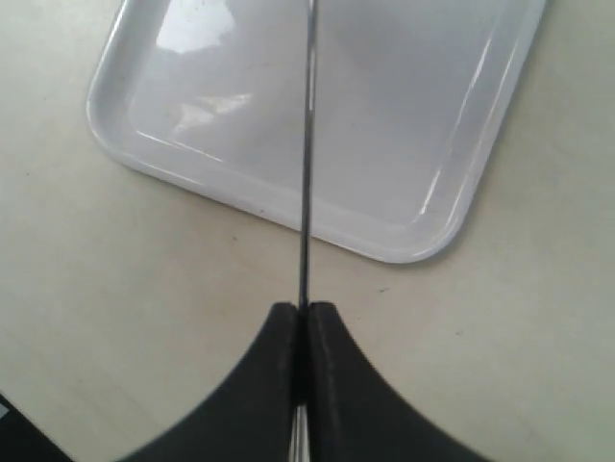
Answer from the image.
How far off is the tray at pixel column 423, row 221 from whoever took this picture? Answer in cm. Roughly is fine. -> From the lens, the tray at pixel column 423, row 221 is about 22 cm away.
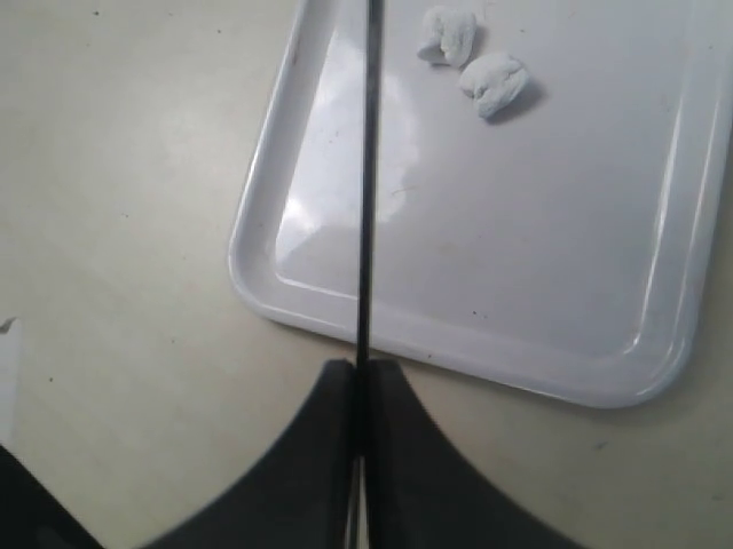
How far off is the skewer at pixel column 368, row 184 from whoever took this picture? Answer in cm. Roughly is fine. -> From the lens, the skewer at pixel column 368, row 184 is about 25 cm away.
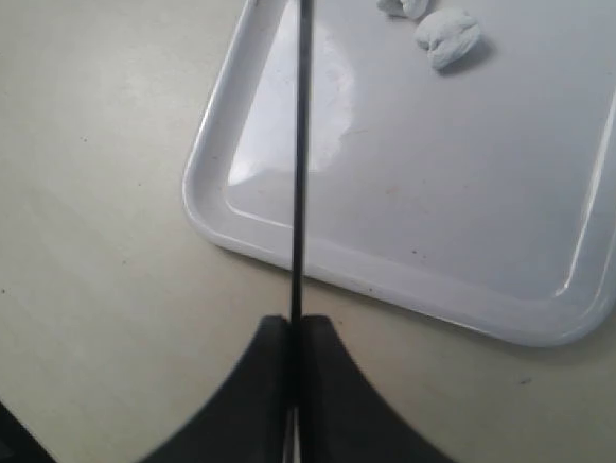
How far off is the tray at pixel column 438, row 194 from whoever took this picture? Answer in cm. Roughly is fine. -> From the lens, the tray at pixel column 438, row 194 is about 23 cm away.
